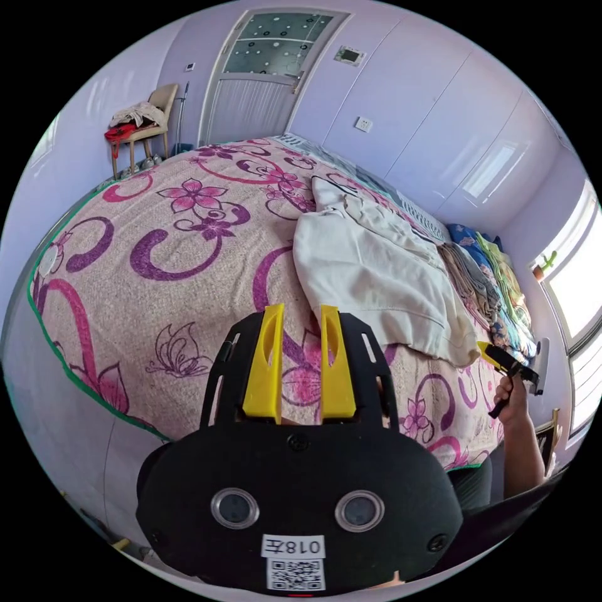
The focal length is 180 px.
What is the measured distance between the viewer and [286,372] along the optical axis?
0.18m

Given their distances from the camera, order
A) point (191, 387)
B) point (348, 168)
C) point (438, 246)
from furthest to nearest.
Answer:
point (348, 168), point (438, 246), point (191, 387)

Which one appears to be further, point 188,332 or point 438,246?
point 438,246

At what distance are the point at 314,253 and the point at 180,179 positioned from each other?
0.35 meters

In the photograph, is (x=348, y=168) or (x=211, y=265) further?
(x=348, y=168)

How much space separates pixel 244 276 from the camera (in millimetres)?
219

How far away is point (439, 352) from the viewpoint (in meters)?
0.29

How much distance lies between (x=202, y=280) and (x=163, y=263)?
0.195 ft

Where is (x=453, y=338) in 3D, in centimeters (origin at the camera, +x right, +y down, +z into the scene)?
(38.4, 8.3, 34.6)

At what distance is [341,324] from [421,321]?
0.854 feet

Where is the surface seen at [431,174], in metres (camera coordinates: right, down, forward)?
(1.013, -1.037, 0.920)

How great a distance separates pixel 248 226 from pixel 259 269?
100 millimetres

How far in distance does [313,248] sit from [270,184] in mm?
270

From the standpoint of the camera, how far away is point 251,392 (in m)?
0.07

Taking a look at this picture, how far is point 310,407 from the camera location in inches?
6.60

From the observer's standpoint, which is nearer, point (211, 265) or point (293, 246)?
point (211, 265)

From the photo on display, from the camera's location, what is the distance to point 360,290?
269mm

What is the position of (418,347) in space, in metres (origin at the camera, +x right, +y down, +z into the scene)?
(0.205, 0.073, 0.269)

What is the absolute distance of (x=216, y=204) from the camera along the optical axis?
0.909 ft

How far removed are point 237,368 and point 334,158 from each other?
1.32m

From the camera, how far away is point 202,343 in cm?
15.7

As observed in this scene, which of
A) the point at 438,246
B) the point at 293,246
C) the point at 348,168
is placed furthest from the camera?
the point at 348,168

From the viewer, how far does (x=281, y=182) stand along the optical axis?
42.2cm
